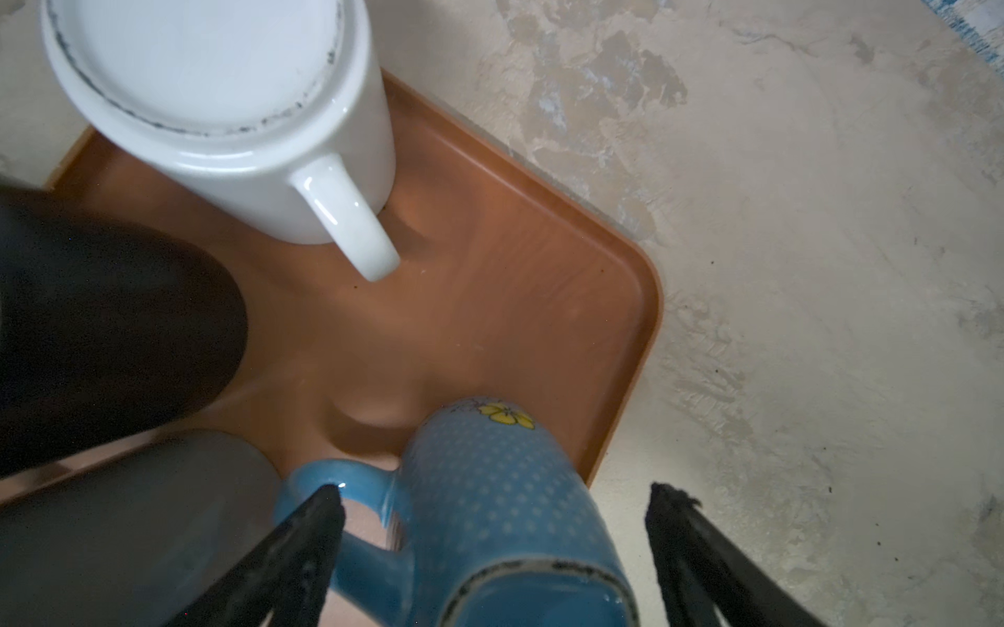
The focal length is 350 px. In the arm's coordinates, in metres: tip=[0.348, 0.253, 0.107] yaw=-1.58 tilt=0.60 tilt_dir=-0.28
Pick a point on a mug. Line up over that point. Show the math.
Mug: at (238, 92)
Spot straight below the gripper: (461, 434)
Gap right in the image ~ -0.069 m
Gap up in the image ~ 0.105 m
Image right, in the arm's axes = (cos(yaw), sin(yaw)) = (cos(-1.58), sin(-1.58)) = (-0.009, -1.000)
Image up, in the arm's axes = (-sin(yaw), cos(yaw)) = (1.000, -0.009)
Move = gap right * image right + gap up * image up = -0.069 * (-0.009, -1.000) + 0.105 * (1.000, -0.009) = (0.106, 0.068) m
New position = tip + move = (0.348, 0.253) + (0.106, 0.068) = (0.454, 0.321) m
Distance to move = sqrt(0.106**2 + 0.068**2) = 0.126 m
Lined up to begin with (within 0.02 m)? 0.126 >= 0.02, so no
